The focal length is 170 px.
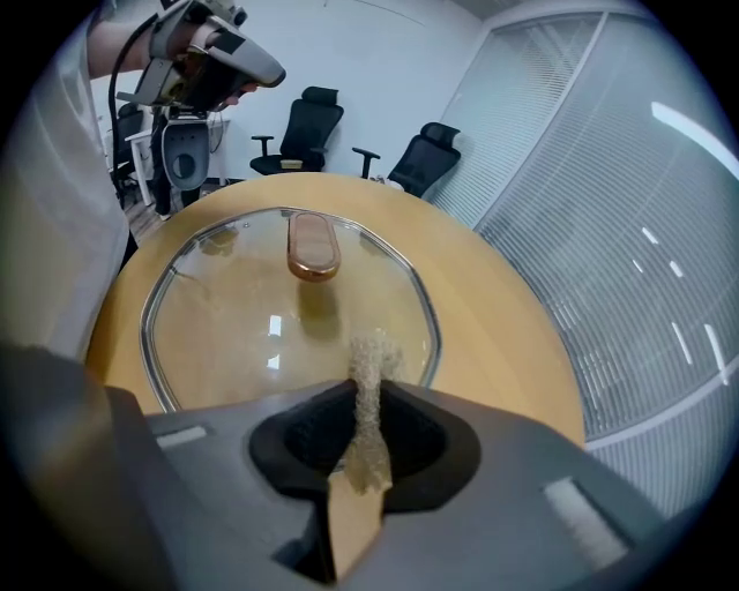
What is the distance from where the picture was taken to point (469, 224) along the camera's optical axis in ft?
3.07

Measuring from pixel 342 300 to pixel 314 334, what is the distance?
0.160ft

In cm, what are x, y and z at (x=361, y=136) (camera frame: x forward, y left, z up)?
(141.8, 10.3, 162.2)

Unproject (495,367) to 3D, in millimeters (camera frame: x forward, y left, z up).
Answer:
(214, -182, -106)

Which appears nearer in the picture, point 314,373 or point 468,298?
point 314,373

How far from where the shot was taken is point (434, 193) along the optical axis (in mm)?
1275

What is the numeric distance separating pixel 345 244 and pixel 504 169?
1.06 m

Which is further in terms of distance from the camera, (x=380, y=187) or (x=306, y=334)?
(x=380, y=187)

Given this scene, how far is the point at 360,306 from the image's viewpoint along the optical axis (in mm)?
189

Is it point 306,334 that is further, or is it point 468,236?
point 468,236

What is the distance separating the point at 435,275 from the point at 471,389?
0.19m

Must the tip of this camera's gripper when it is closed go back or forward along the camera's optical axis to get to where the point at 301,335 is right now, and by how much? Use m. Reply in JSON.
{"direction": "forward", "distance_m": 0.039}

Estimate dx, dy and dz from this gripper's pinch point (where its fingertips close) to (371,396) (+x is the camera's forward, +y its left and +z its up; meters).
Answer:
(-0.008, -0.006, -0.009)

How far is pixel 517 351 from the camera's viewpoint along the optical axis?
25.9cm

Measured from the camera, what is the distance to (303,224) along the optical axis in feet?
0.41

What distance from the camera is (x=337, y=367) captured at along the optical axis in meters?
0.14

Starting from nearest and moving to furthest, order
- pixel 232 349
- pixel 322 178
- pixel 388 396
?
pixel 388 396 → pixel 232 349 → pixel 322 178

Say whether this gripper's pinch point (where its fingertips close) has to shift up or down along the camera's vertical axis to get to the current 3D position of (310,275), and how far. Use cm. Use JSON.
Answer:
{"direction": "up", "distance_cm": 6.5}

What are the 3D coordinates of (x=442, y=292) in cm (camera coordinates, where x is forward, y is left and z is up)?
(26.8, -11.3, 0.4)

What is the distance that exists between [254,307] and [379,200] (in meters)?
0.40

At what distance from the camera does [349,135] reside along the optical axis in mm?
1402

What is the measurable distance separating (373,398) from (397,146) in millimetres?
2147

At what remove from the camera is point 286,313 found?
0.499 ft

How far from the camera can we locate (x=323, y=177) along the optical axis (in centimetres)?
40.6

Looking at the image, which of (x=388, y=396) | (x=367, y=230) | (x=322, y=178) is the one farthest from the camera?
(x=322, y=178)

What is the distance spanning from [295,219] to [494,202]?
1034 millimetres

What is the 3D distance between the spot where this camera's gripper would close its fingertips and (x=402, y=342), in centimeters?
8.3
